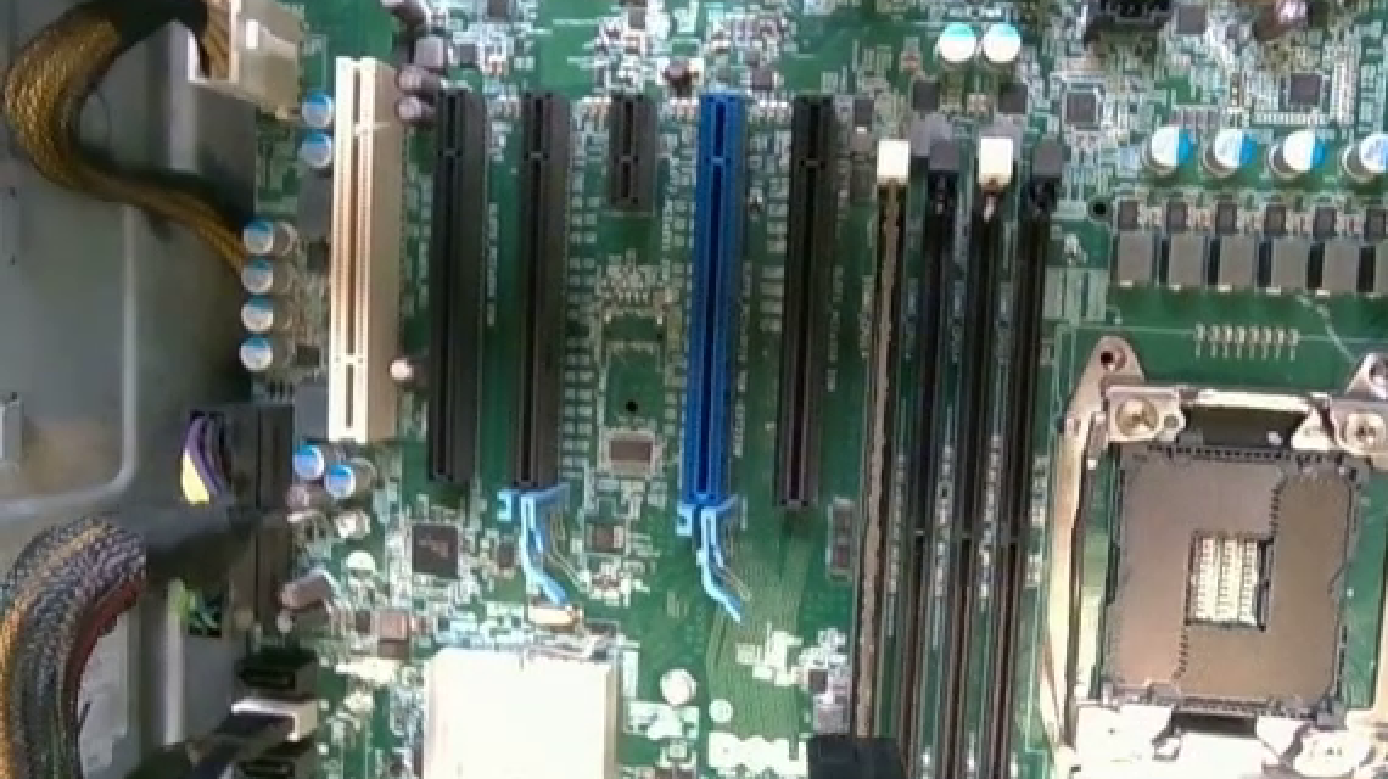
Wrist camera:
To end up at the motherboard located at column 634, row 368, should the empty processor socket be nudged left or right?
Left.

Would the empty processor socket be too wide for fingers opened to 4 inches?
Nope.

Quick one: in the image, is the empty processor socket down or up from the motherboard located at column 634, row 368?
Down.

